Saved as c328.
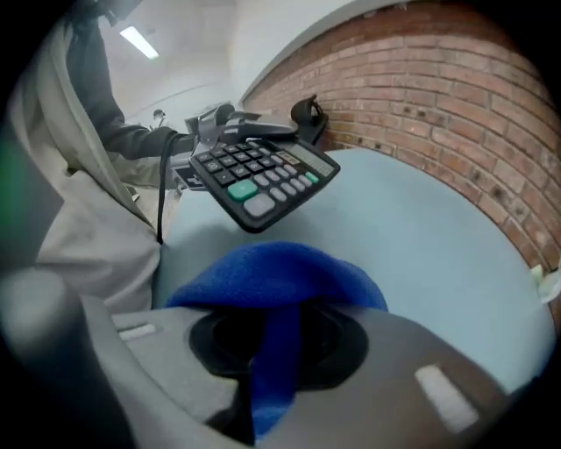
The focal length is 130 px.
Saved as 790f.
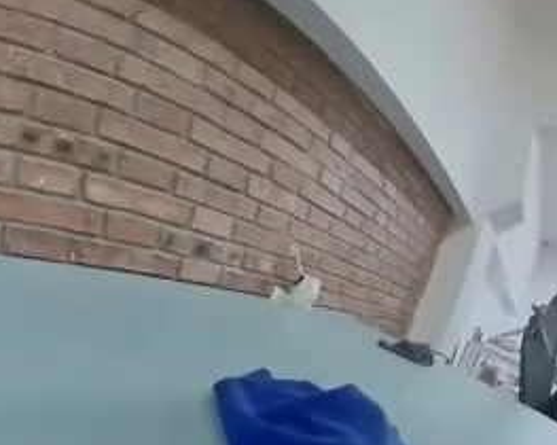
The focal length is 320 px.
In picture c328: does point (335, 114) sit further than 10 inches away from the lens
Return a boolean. true
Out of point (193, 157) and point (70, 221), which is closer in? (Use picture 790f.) Should be point (70, 221).
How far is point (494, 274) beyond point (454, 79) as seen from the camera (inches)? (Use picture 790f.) Just about 25.7 inches.
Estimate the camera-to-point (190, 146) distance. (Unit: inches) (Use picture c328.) It's roughly 6.3 inches from the lens.
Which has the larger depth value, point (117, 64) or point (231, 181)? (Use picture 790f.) Farther: point (231, 181)
